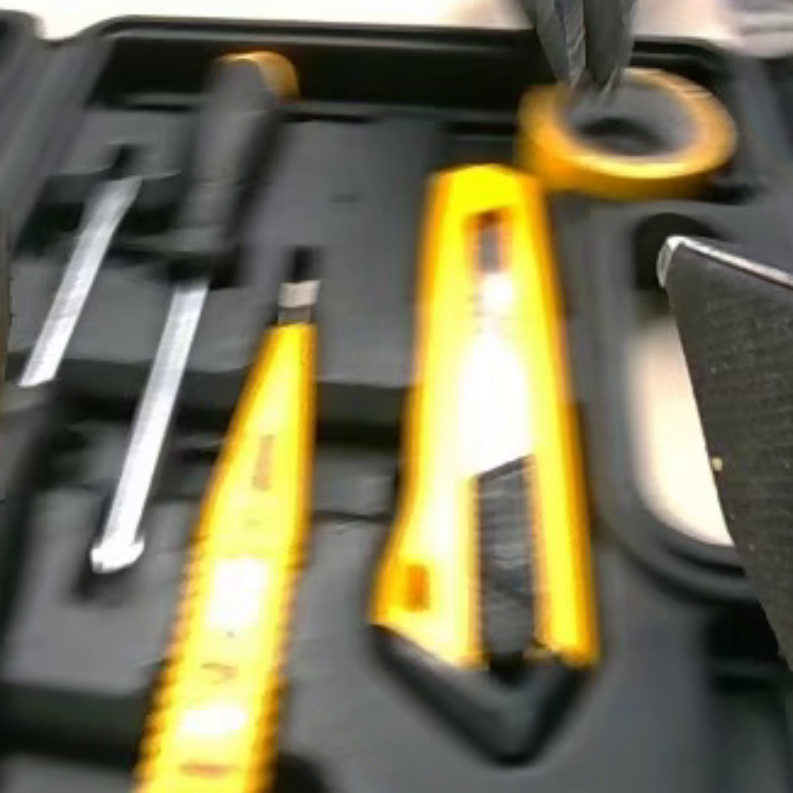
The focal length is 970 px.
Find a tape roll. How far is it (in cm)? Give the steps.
Pixel: (650, 137)
Edge pixels: (523, 134), (735, 134)
Span in the image = 735 - 523 = 212 px
Physical span ≈ 5.3 cm
Depth = focal length * physical span / span in the image = 970 * 5.3 / 212 = 24.2 cm
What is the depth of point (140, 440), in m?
0.202
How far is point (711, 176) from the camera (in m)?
0.236
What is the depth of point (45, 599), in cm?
17.6
